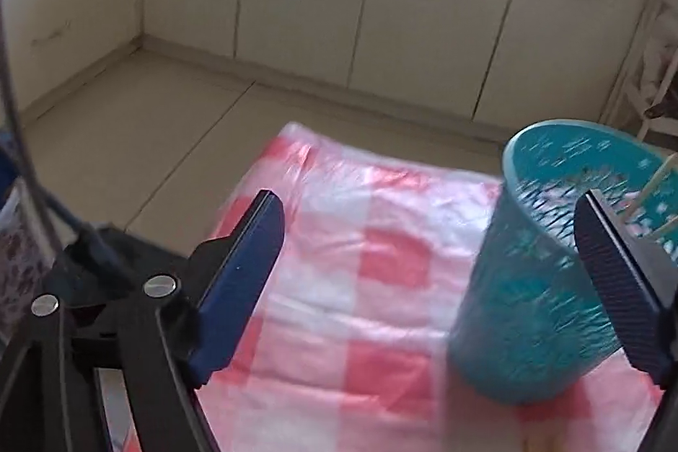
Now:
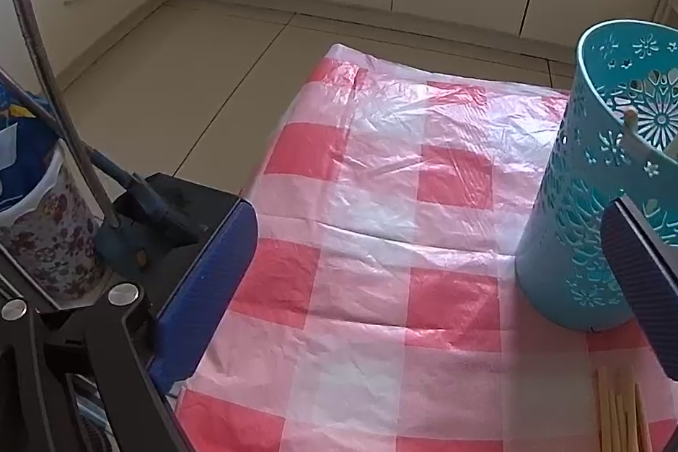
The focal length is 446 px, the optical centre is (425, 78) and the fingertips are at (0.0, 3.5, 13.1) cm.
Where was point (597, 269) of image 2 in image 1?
[523, 347]
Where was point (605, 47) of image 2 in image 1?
[536, 146]
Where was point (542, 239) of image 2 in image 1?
[473, 319]
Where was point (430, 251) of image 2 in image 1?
[368, 325]
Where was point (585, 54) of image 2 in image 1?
[515, 154]
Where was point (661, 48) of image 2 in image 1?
[593, 146]
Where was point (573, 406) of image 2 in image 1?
out of view
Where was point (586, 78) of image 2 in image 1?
[514, 175]
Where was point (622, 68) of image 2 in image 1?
[553, 165]
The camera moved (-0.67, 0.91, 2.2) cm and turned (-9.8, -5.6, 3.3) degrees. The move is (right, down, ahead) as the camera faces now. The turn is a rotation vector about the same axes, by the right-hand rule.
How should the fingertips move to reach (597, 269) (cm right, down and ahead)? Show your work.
Match in image 1: (523, 347)
Lens distortion: too large to triangulate
Estimated depth: about 19.6 cm
Right of the camera: about 8.6 cm
Down from the camera: about 9.6 cm
Offset = (right, down, depth) - fingertips = (8.6, 9.6, 19.6) - (0.0, 3.5, 13.1) = (8.6, 6.1, 6.5) cm
If I closed now, would that point be between the fingertips? no
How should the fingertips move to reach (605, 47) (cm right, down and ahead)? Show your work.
Match in image 1: (536, 146)
Lens distortion: too large to triangulate
Estimated depth: about 23.1 cm
Right of the camera: about 9.9 cm
Down from the camera: about -1.7 cm
Offset = (right, down, depth) - fingertips = (9.9, -1.7, 23.1) - (0.0, 3.5, 13.1) = (9.9, -5.2, 10.0) cm
If I closed now, would that point be between the fingertips? no
